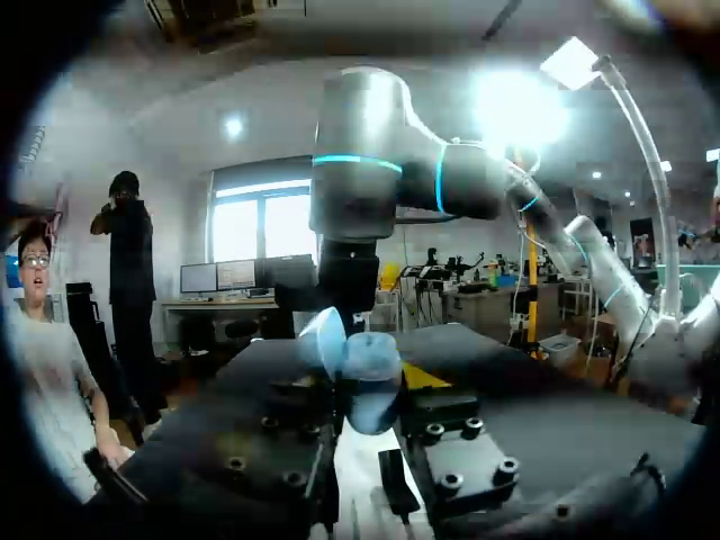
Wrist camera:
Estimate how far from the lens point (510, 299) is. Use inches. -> 60.1
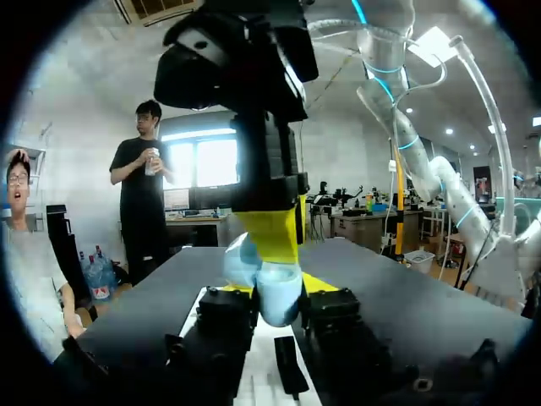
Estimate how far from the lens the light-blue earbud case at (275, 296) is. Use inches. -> 3.3
